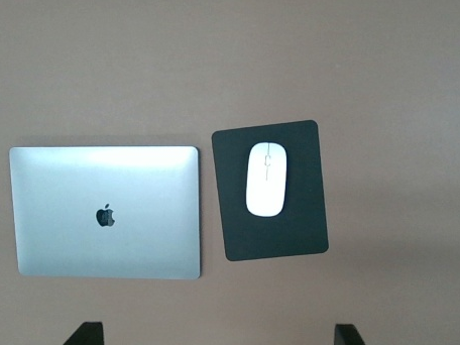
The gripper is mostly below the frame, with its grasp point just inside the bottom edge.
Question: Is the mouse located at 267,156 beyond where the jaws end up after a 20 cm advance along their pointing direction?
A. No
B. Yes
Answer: B. Yes

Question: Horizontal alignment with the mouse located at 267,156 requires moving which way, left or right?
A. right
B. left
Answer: A. right

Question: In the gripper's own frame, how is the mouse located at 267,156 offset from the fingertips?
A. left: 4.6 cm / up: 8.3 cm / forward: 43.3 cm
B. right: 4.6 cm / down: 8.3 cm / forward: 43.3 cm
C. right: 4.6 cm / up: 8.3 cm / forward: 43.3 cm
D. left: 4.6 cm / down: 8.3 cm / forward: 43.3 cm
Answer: C. right: 4.6 cm / up: 8.3 cm / forward: 43.3 cm

